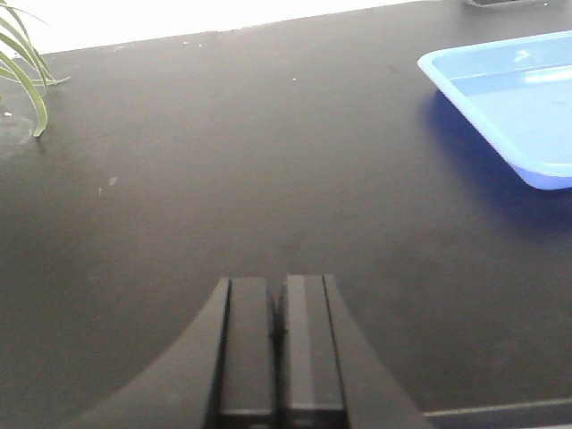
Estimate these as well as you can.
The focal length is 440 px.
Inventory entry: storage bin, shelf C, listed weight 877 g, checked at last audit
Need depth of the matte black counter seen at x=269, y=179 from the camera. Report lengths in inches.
approximately 15.6 in
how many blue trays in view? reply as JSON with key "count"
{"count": 1}
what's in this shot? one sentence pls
A dark tabletop with part of a blue tray on the right, some thin green leaves at the upper left, and dark gripper fingers at the bottom.
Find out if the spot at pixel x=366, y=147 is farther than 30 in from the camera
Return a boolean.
false
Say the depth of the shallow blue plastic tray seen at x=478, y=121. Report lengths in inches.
approximately 14.5 in
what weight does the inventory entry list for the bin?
877 g
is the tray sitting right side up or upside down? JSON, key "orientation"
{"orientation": "right side up"}
